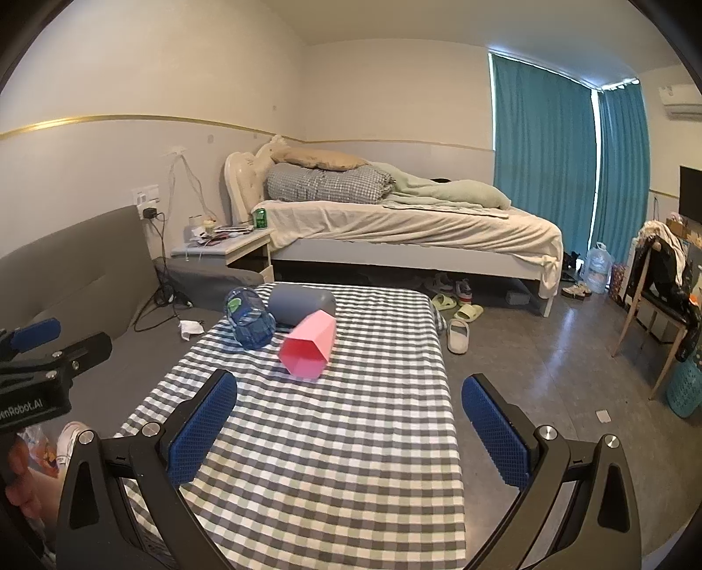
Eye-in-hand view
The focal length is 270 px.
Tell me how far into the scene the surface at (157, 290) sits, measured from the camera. about 94.9 centimeters
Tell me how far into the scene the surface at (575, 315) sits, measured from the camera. about 146.3 centimeters
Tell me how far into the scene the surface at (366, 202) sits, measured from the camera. about 160.5 centimeters
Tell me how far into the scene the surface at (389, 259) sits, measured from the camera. about 154.1 centimeters
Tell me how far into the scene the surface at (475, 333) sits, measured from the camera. about 134.3 centimeters
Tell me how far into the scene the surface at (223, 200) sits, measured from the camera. about 157.0 centimeters
